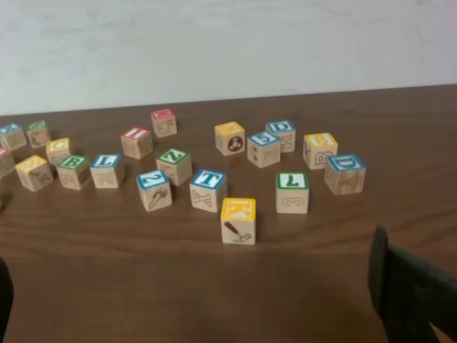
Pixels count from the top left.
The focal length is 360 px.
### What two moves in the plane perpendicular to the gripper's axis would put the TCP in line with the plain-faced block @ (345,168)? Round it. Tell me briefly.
It's 0.16 metres right and 0.09 metres down.

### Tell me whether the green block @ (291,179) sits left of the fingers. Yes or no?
no

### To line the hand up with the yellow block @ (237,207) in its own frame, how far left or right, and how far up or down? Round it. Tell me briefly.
It's 0.05 metres right and 0.11 metres down.

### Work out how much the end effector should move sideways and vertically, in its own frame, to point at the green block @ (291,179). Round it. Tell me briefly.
It's 0.11 metres right and 0.10 metres down.

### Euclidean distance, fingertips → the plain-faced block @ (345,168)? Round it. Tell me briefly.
About 0.31 metres straight-line.

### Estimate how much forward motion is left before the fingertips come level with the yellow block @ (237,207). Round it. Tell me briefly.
About 0.20 metres along the axis.

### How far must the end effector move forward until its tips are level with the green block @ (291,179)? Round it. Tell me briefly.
0.24 metres more.

